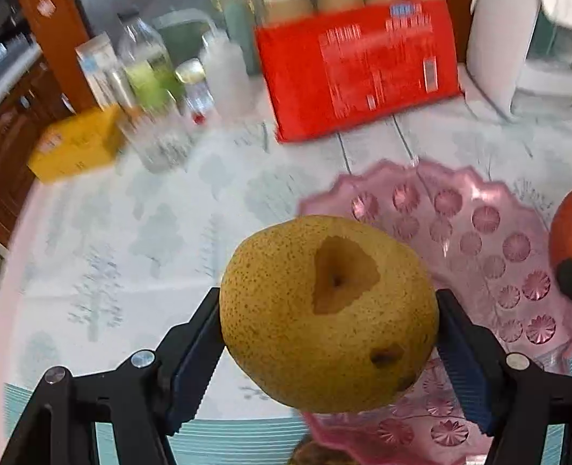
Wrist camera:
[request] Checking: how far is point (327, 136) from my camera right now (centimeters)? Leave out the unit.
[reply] 42.5
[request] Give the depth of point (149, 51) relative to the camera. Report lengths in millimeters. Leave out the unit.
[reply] 408
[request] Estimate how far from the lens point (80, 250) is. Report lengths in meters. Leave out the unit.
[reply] 0.386
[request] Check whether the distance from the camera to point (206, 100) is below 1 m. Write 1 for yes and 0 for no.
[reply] 1
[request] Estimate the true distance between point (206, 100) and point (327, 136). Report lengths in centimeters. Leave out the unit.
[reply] 20.8
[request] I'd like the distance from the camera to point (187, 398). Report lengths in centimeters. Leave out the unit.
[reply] 7.7
